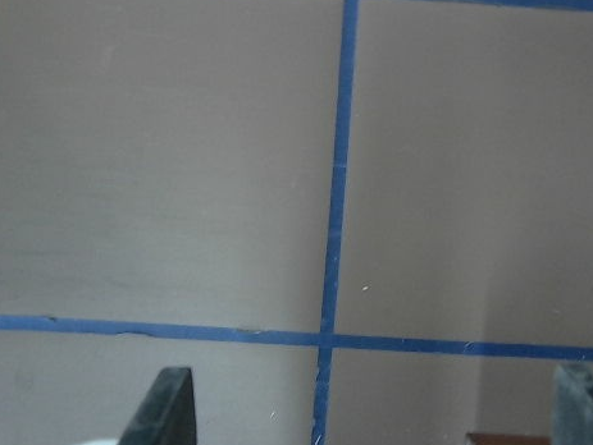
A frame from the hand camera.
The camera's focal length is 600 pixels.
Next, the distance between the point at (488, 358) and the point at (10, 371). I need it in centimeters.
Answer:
33.6 centimeters
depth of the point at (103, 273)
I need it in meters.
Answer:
0.420 meters
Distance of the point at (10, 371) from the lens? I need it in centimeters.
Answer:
43.0 centimeters
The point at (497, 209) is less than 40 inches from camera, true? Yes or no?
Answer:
Yes
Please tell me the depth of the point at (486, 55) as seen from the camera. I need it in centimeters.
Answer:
39.5 centimeters
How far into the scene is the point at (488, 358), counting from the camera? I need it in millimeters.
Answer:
416 millimeters
